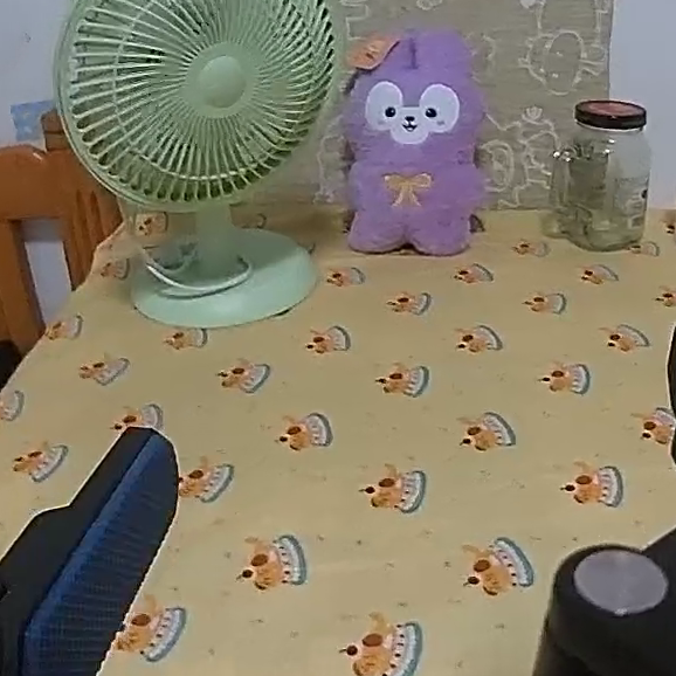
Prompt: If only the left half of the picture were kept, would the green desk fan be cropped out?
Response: no

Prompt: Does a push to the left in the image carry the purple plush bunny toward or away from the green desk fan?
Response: toward

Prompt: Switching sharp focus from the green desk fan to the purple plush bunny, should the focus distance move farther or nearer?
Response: farther

